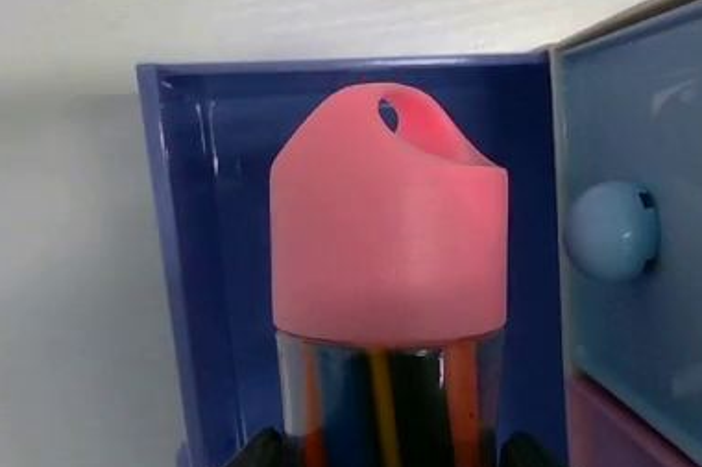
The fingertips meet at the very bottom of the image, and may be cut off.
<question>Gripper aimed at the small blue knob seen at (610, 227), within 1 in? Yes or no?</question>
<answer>No.</answer>
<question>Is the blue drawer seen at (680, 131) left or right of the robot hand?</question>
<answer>right</answer>
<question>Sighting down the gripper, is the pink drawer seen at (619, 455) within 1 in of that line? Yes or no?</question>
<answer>No.</answer>
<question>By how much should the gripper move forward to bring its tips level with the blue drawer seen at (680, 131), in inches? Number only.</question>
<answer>0.8</answer>
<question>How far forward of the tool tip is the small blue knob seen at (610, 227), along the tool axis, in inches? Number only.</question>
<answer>1.0</answer>
